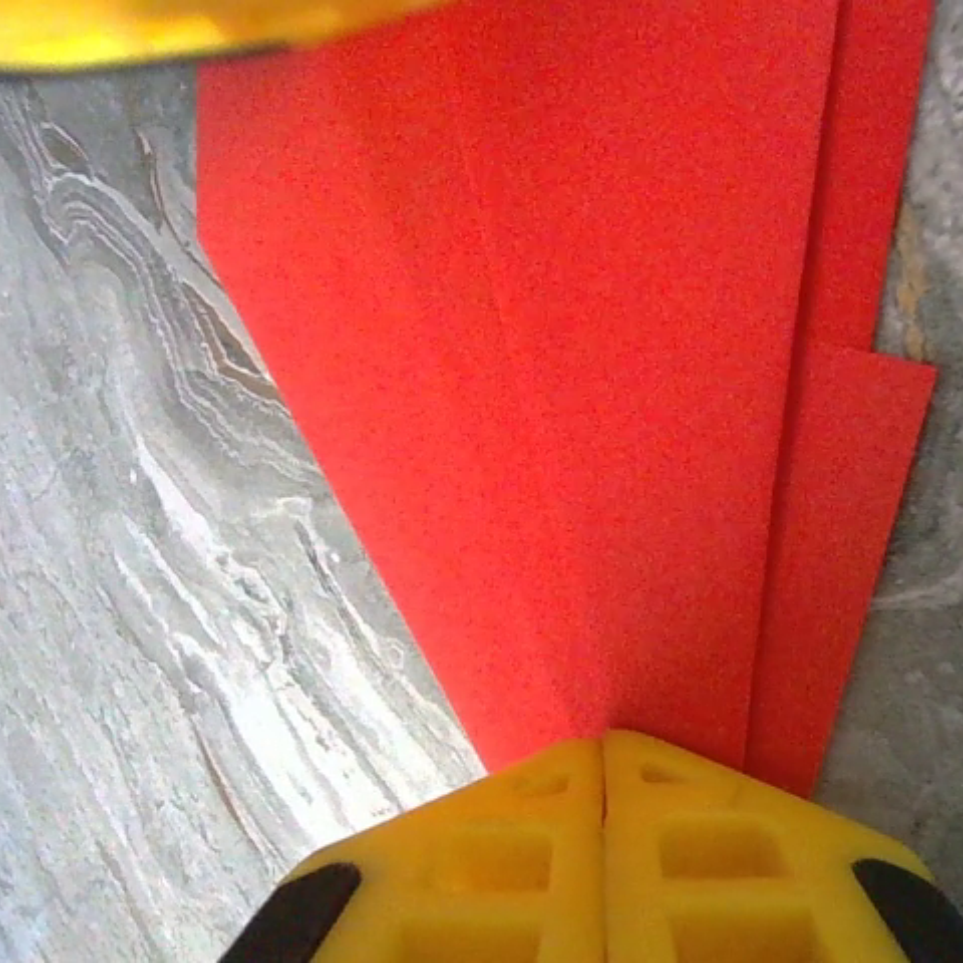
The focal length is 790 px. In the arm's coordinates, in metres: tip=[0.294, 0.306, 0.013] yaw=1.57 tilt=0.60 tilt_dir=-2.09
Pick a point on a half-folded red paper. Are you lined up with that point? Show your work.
Half-folded red paper: pixel (598, 362)
Going straight down, the gripper lands at: (617, 771)
Error right in the picture ~ 0.001 m
Error up in the picture ~ 0.049 m
Picture right, in the arm's axes = (cos(yaw), sin(yaw)) = (cos(1.57), sin(1.57)) = (0.001, 1.000)
Picture up, in the arm's axes = (-sin(yaw), cos(yaw)) = (-1.000, 0.001)
Move = error right * picture right + error up * picture up = 0.001 * (0.001, 1.000) + 0.049 * (-1.000, 0.001) = (-0.049, 0.001) m
Target = tip + move = (0.294, 0.306) + (-0.049, 0.001) = (0.245, 0.307) m
Length of the move = sqrt((-0.049)**2 + 0.001**2) = 0.049 m
Lined up (within 0.02 m)? 0.049 >= 0.02, so no
